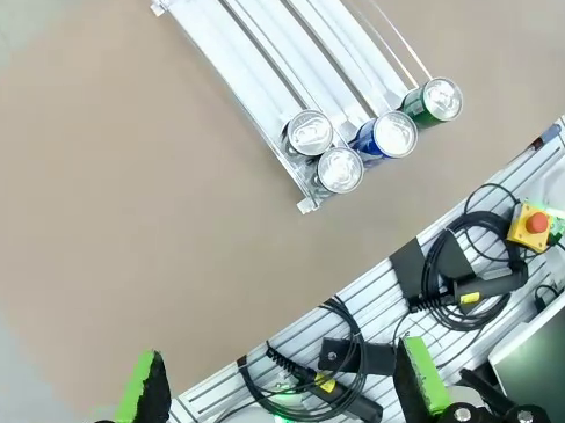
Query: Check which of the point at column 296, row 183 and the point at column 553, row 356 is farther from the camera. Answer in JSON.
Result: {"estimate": "point at column 553, row 356"}
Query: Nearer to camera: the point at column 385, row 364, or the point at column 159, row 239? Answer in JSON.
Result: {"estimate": "point at column 159, row 239"}
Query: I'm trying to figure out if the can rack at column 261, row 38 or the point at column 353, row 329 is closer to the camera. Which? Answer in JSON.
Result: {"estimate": "can rack at column 261, row 38"}
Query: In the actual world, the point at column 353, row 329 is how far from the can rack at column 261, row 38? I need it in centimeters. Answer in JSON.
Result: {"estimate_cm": 50.5}
